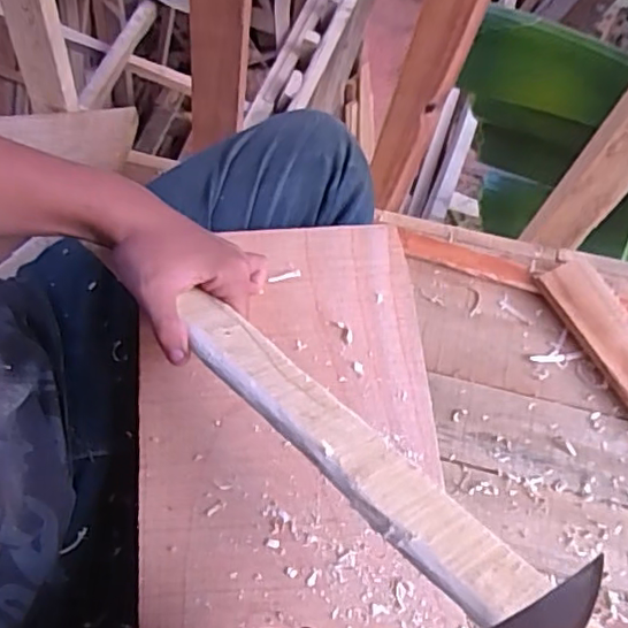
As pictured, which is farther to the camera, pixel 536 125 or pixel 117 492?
pixel 536 125

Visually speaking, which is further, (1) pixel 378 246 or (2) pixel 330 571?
(1) pixel 378 246

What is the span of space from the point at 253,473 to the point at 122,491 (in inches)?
4.26

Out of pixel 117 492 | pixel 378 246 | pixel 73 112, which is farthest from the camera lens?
pixel 73 112

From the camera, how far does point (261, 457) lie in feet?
1.482

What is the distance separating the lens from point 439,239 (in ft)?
2.676

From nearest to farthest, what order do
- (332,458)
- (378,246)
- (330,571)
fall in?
(332,458), (330,571), (378,246)

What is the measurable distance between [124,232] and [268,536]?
0.218 m

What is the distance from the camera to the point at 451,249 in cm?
80.8

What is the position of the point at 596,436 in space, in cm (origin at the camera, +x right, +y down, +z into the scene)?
(29.3, 13.0, 73.2)

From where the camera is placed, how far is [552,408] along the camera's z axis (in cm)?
74.3

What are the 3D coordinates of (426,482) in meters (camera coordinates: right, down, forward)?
(0.057, 0.086, 0.345)

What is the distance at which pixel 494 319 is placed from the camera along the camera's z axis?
784mm

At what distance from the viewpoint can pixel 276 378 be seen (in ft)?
1.263

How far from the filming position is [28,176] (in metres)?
0.413

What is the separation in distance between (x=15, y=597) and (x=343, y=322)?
0.950ft

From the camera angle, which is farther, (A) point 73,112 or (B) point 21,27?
(A) point 73,112

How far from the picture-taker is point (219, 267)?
43.5 centimetres

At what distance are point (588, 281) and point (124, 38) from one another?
1678 mm

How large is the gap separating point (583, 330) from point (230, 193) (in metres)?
0.431

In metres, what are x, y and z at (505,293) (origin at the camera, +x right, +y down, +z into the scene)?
(0.213, -0.020, 0.795)

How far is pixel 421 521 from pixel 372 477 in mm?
32

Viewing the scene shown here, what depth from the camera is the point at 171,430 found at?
17.90 inches
